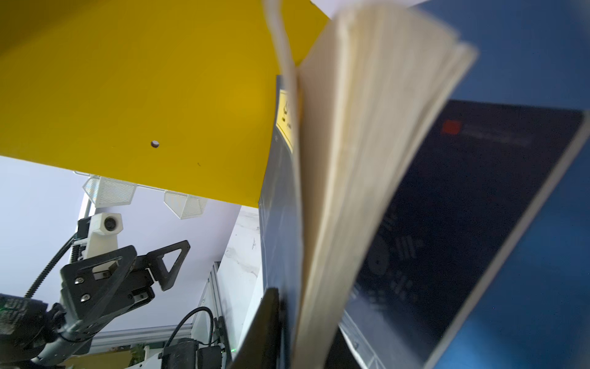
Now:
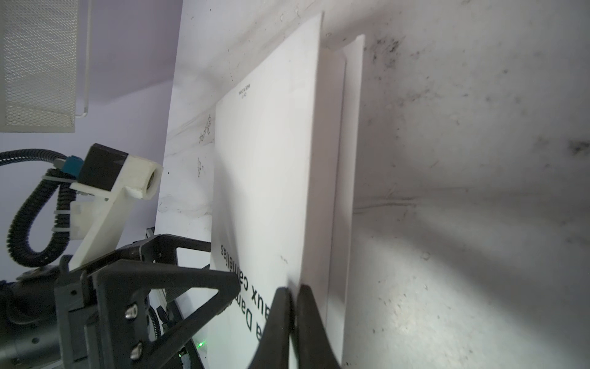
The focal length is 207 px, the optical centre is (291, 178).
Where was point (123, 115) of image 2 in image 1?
hidden
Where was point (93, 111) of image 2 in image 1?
hidden
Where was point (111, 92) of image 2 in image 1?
hidden
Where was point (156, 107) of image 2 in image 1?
hidden
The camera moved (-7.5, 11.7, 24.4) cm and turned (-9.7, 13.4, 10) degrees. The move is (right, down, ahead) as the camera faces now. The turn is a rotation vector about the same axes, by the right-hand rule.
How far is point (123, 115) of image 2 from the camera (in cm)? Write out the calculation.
Same point in image 1: hidden, so can't triangulate
Depth by eye ≈ 41.0 cm
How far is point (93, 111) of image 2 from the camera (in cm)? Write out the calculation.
Same point in image 1: hidden, so can't triangulate
Depth by eye ≈ 37.9 cm
